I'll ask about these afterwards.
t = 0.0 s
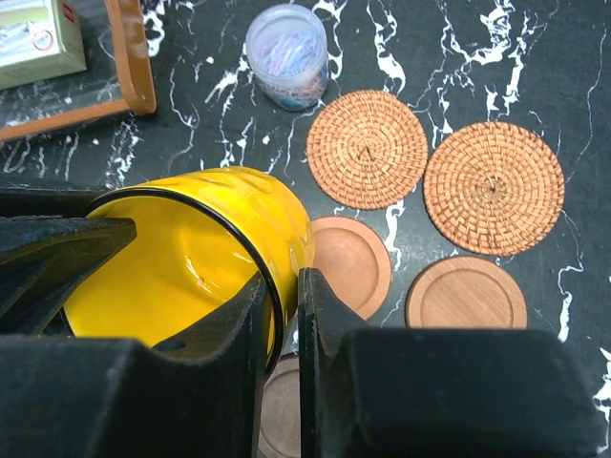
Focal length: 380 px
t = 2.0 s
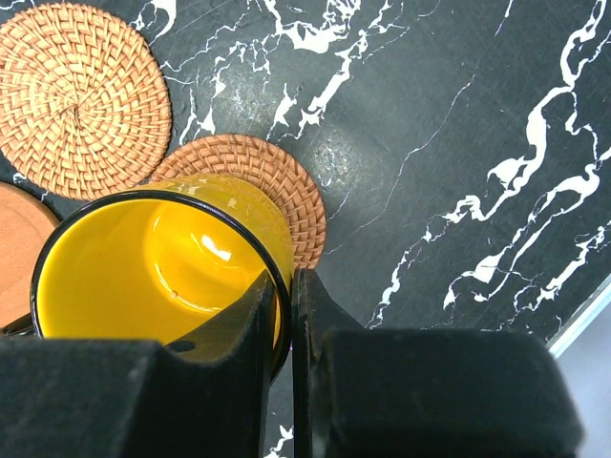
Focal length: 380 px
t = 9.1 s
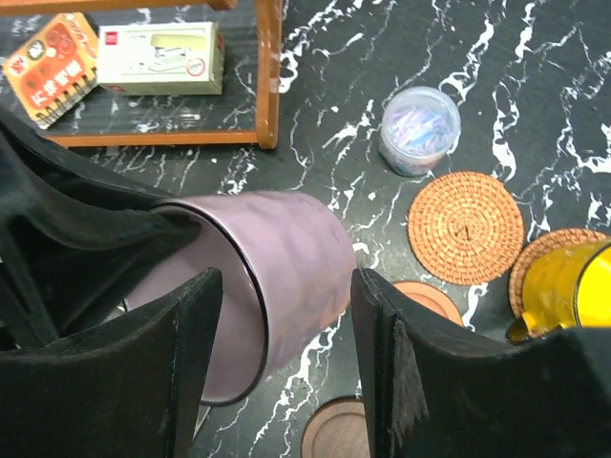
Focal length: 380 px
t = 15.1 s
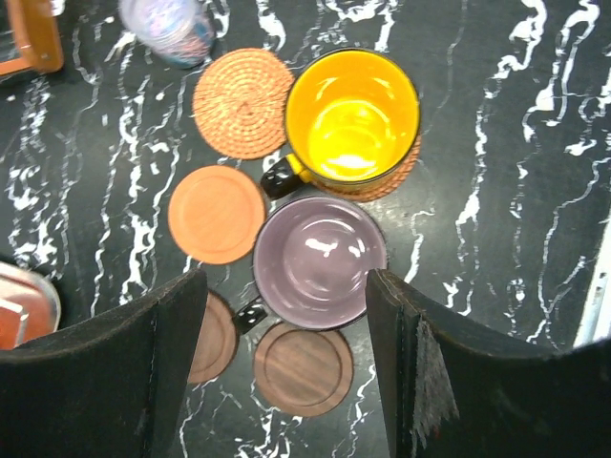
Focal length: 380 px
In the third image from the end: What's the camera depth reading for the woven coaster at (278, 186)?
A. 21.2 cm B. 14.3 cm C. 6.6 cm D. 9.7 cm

A

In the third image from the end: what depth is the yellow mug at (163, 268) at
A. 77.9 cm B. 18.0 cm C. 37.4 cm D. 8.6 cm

B

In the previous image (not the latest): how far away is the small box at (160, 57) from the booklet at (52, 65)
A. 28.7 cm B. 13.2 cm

B

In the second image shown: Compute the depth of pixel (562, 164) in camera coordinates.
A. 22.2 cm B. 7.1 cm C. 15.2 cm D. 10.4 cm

A

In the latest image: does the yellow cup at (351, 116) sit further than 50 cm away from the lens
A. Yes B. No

B

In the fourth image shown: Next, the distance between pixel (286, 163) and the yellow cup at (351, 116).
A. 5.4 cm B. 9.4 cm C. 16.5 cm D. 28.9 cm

B

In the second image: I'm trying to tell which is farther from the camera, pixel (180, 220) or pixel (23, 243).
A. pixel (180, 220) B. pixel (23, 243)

B

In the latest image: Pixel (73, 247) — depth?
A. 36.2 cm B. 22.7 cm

A

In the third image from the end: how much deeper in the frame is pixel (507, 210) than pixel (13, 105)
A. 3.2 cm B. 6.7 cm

A

